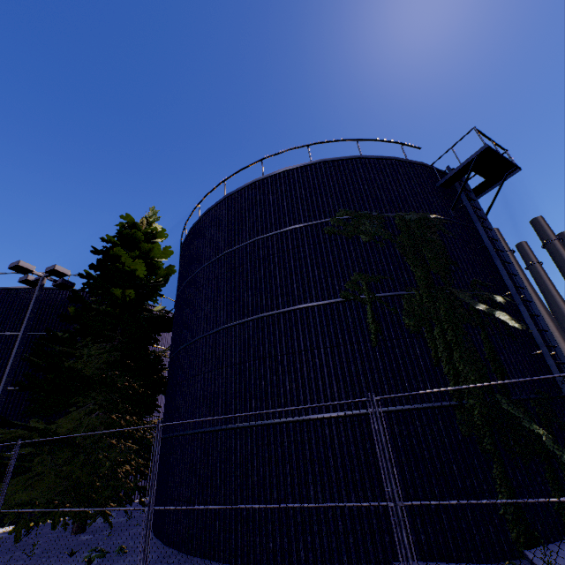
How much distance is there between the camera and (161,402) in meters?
20.0

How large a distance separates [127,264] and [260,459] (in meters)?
11.7

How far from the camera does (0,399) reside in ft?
34.3

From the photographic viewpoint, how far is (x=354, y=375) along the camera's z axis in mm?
7520

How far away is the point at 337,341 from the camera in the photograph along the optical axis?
8023 millimetres

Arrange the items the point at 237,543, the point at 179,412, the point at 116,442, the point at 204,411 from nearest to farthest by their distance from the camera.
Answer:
the point at 237,543, the point at 204,411, the point at 179,412, the point at 116,442

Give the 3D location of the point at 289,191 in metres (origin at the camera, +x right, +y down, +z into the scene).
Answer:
(0.26, -3.57, 11.05)

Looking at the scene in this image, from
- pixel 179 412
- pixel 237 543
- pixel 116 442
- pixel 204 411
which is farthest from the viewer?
pixel 116 442

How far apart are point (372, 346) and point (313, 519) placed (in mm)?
4256

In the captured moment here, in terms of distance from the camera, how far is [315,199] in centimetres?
1055

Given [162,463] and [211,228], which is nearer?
[162,463]

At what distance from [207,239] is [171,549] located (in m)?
10.5

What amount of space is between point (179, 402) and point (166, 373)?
39.6ft

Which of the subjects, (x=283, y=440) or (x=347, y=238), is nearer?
(x=283, y=440)

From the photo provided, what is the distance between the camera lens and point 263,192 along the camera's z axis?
11531 mm

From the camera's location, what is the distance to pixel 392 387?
7281 mm

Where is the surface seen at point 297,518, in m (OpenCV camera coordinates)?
(0.36, 5.44, 6.51)

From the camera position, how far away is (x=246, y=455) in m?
7.60

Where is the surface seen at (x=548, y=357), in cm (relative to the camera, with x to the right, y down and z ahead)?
(771, 216, 818)

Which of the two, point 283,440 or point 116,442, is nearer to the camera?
point 283,440

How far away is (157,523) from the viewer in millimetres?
9492

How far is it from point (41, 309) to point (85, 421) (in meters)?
10.1

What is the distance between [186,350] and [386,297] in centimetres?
760
